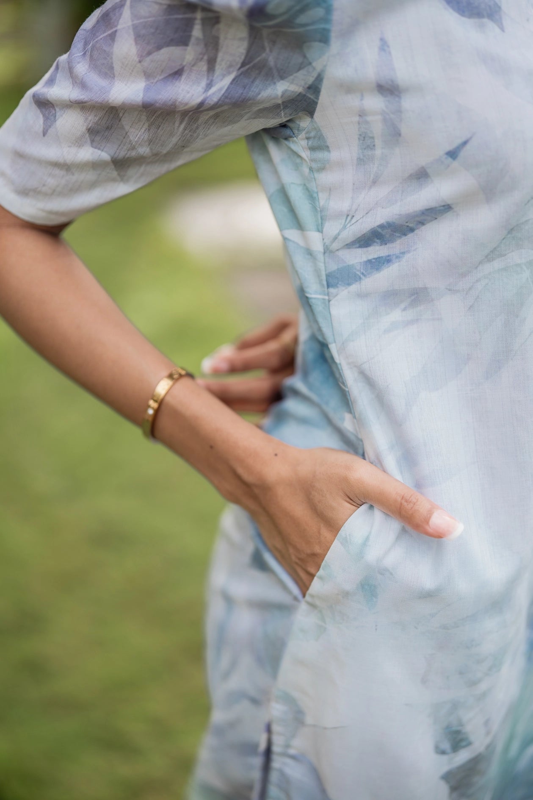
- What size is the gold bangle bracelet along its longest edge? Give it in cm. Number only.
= 5.8
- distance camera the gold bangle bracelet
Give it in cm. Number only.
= 90.8
